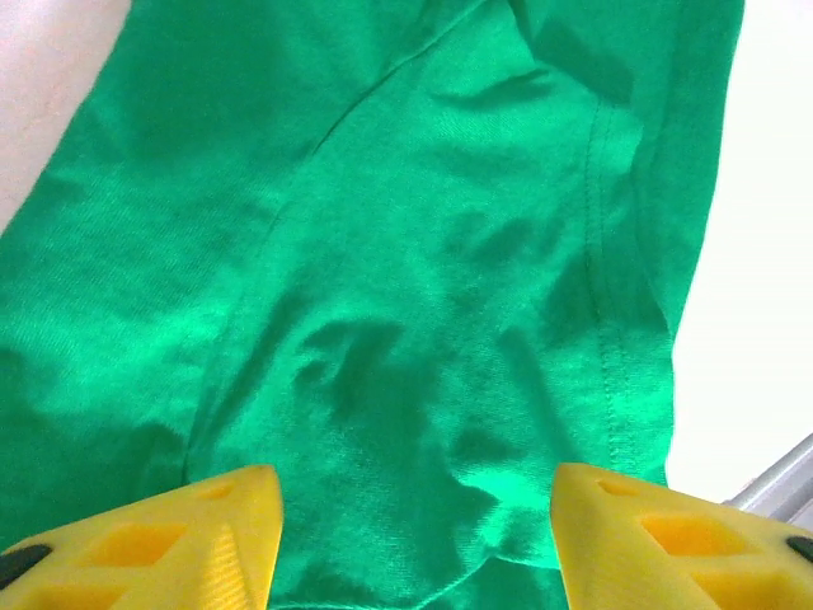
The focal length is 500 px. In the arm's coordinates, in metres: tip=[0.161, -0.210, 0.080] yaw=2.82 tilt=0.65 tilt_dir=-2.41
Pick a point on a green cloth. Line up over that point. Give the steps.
Green cloth: pixel (365, 247)
Going straight down, the gripper lands at: (345, 441)
Offset right in the image ~ 0.007 m
Offset up in the image ~ 0.059 m
Image right, in the arm's axes = (cos(yaw), sin(yaw)) = (cos(2.82), sin(2.82)) = (-0.949, 0.316)
Image up, in the arm's axes = (-sin(yaw), cos(yaw)) = (-0.316, -0.949)
Move = offset right * image right + offset up * image up = 0.007 * (-0.949, 0.316) + 0.059 * (-0.316, -0.949) = (-0.025, -0.054) m
New position = tip + move = (0.161, -0.210) + (-0.025, -0.054) = (0.136, -0.264) m
Distance to move = sqrt((-0.025)**2 + (-0.054)**2) = 0.060 m
Already lined up (within 0.02 m)? 0.060 >= 0.02, so no
